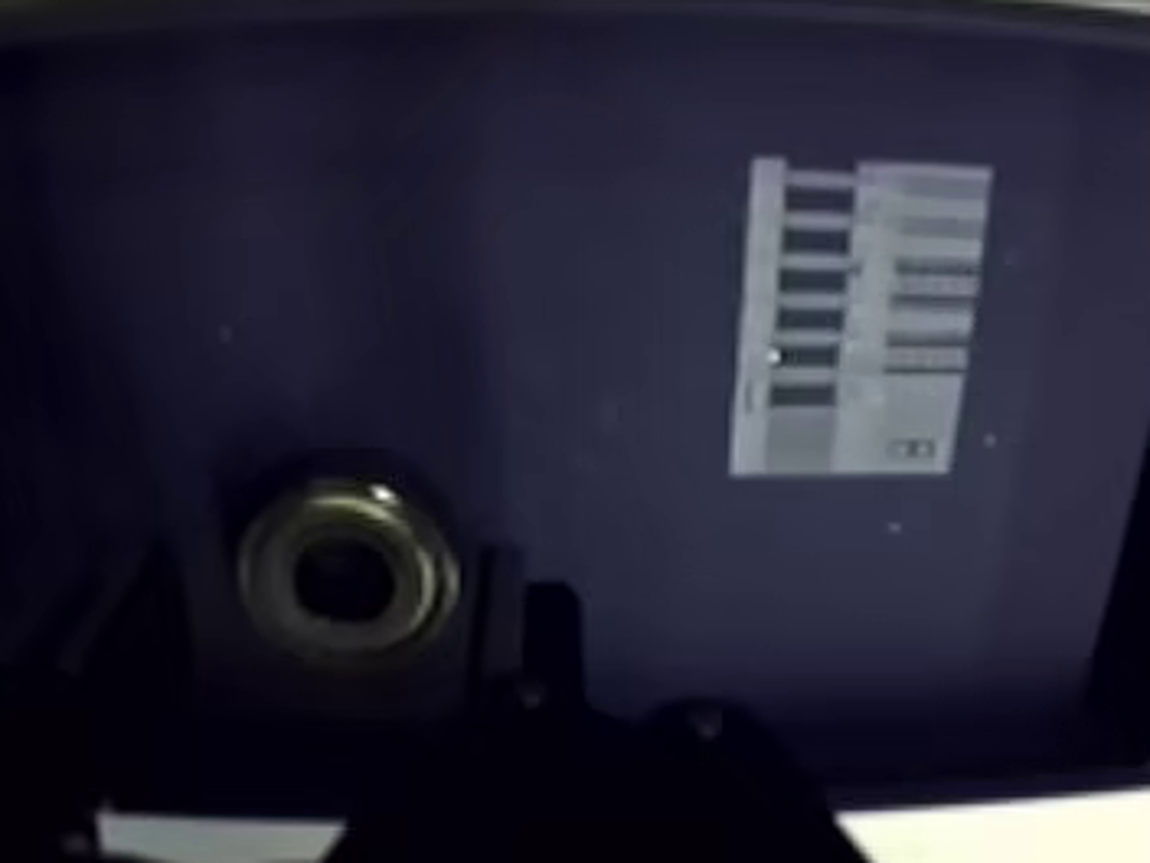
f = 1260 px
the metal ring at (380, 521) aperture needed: 1.3 inches.
